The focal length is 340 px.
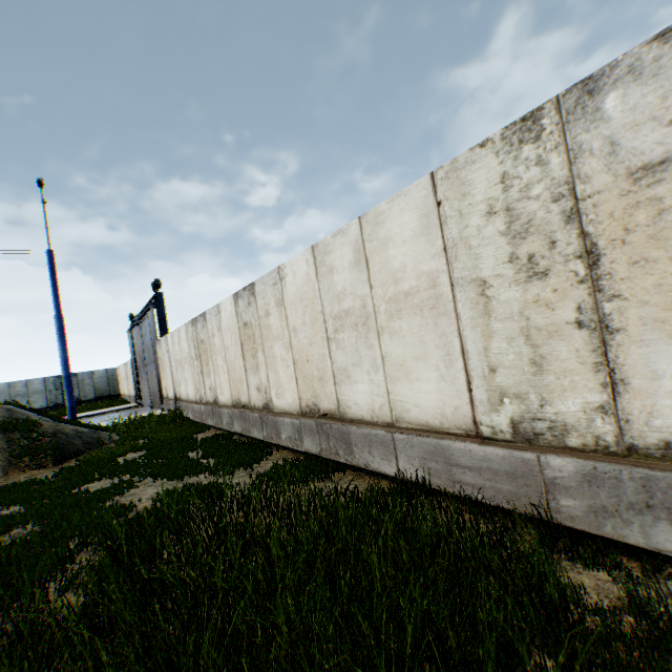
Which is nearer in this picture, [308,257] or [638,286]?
[638,286]

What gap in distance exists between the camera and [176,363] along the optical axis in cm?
1410

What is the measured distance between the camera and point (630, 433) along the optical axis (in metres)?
2.60

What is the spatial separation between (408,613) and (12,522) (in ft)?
22.0

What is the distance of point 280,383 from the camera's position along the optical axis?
23.0 ft

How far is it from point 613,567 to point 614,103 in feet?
11.5

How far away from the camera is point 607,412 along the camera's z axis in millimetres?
2703

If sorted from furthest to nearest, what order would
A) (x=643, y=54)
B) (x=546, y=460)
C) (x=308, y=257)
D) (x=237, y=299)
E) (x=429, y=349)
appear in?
(x=237, y=299) > (x=308, y=257) > (x=429, y=349) > (x=546, y=460) > (x=643, y=54)

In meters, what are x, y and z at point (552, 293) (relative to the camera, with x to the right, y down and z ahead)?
(1.88, -0.37, 2.92)

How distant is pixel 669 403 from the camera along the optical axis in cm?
241

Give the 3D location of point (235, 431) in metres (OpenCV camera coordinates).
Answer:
(-2.78, 2.64, 9.32)

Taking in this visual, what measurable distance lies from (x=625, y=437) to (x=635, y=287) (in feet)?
3.82

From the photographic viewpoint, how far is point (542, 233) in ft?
9.62

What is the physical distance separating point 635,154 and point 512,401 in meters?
2.17

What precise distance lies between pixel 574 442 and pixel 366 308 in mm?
2792

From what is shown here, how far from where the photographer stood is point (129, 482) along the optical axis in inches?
259

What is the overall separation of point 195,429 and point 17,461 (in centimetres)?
439

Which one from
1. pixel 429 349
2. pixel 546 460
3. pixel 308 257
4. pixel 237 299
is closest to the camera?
pixel 546 460

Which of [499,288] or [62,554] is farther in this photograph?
[62,554]

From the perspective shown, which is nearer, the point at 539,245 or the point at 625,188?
the point at 625,188

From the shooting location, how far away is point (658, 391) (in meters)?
2.45

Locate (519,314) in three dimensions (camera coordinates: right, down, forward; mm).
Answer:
(1720, -202, 3154)

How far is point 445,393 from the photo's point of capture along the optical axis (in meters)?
3.88
